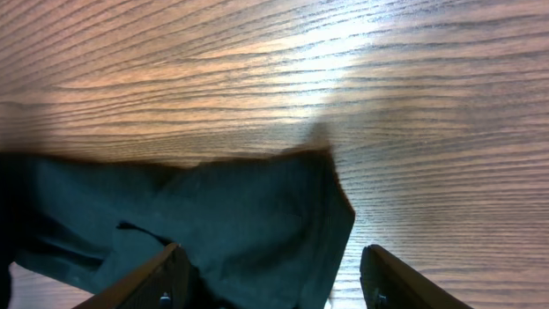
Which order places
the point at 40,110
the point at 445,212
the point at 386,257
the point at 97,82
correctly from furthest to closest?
the point at 40,110 > the point at 97,82 > the point at 445,212 > the point at 386,257

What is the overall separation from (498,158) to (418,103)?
2.17 inches

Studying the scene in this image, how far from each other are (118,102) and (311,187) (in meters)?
0.171

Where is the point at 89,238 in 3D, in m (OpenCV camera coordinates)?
(-0.174, 0.079, 0.265)

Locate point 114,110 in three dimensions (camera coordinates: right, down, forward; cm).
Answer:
(-13.2, -3.7, 23.5)

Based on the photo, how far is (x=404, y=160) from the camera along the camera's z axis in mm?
180

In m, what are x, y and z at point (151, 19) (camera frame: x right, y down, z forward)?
(-0.087, -0.095, 0.200)

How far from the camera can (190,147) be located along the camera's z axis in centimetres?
22.4

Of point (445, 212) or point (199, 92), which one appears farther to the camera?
point (199, 92)

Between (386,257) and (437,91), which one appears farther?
(437,91)

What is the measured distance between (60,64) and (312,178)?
0.754 ft

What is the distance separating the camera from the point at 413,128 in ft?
0.565

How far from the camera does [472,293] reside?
0.632ft

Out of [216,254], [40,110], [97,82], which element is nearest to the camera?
[216,254]

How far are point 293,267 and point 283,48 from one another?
0.141m

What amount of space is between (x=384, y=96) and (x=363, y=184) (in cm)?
5.9

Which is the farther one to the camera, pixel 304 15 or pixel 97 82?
pixel 97 82

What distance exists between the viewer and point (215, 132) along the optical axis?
0.700 feet

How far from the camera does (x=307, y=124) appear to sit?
0.191 metres

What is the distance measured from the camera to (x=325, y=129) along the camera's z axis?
188mm

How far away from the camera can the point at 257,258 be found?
0.637ft

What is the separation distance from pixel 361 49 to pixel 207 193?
0.443 ft

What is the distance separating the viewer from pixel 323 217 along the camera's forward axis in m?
0.182
